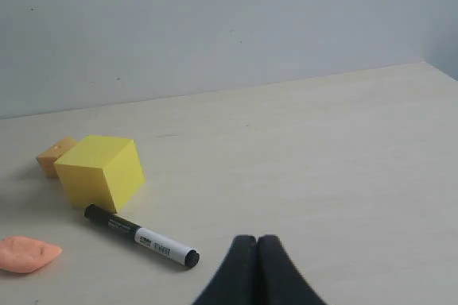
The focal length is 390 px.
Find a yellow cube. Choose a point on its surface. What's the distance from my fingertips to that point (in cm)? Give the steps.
Where the fingertips would meet: pixel (258, 265), depth ≈ 12.0 cm
Yellow cube: pixel (99, 172), depth ≈ 39.9 cm
Ahead = object depth - fingertip depth = 39.9 - 12.0 = 27.9 cm
Right of the fingertips ≈ -15.7 cm
Down from the fingertips ≈ -1.6 cm
Distance = sqrt(ahead^2 + right^2 + down^2) = sqrt(27.9^2 + (-15.7)^2 + (-1.6)^2) = 32.1 cm
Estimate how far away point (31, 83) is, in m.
0.63
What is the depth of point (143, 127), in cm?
59.4
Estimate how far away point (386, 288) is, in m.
0.32
